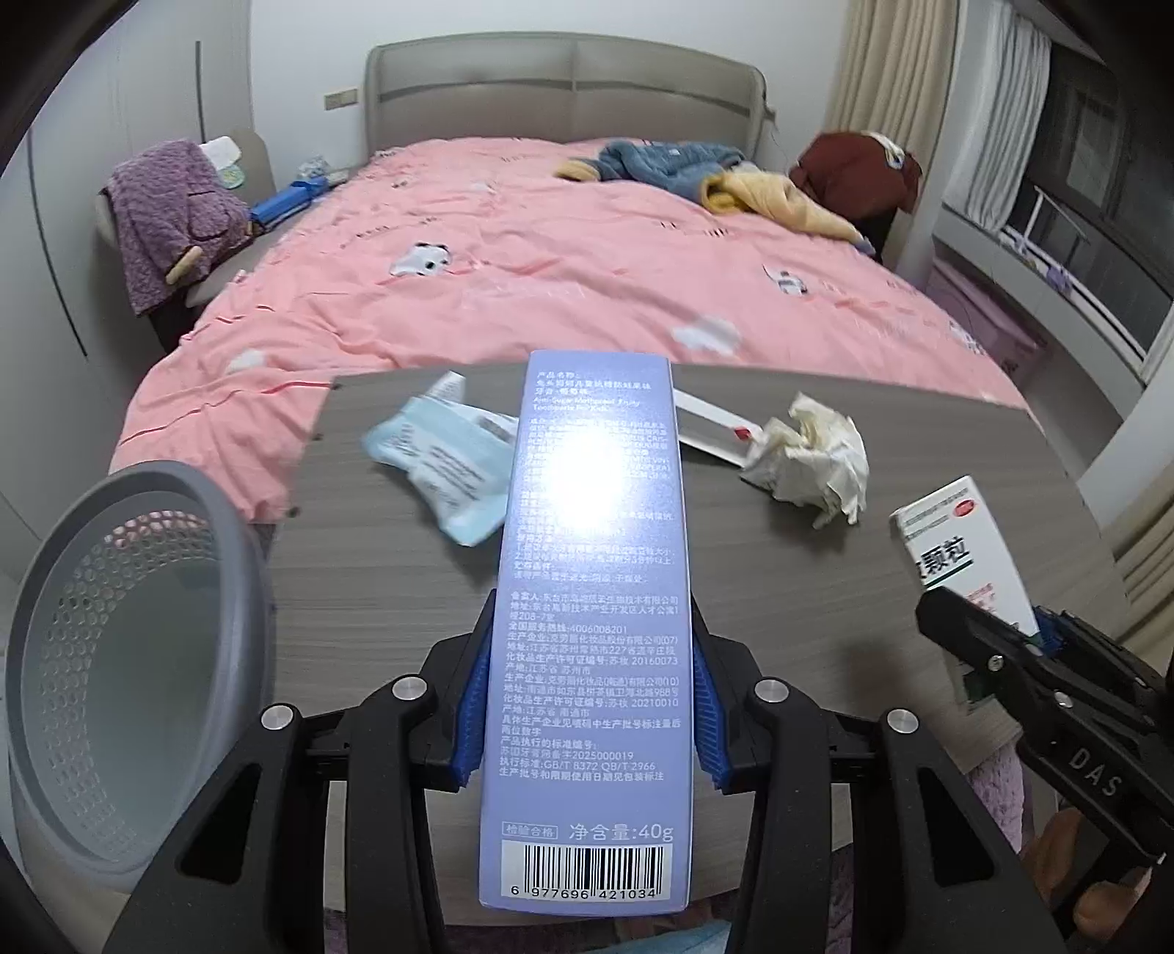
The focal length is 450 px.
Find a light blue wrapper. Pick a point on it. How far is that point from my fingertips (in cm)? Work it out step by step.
Where the fingertips would meet: pixel (589, 619), depth ≈ 13.1 cm
Light blue wrapper: pixel (441, 456), depth ≈ 20.0 cm
Ahead = object depth − fingertip depth = 20.0 − 13.1 = 6.9 cm
Right of the fingertips ≈ -6.8 cm
Down from the fingertips ≈ -5.6 cm
Total distance = √(ahead² + right² + down²) = √(6.9² + (-6.8)² + (-5.6)²) = 11.2 cm
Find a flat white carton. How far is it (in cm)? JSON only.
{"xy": [709, 430], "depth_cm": 24.7}
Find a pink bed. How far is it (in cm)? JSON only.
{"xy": [551, 257], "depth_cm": 55.7}
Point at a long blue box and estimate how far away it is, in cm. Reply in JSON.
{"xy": [591, 588], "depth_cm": 9.8}
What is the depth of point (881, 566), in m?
0.22
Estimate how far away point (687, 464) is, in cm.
25.3
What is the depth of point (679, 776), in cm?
7.8
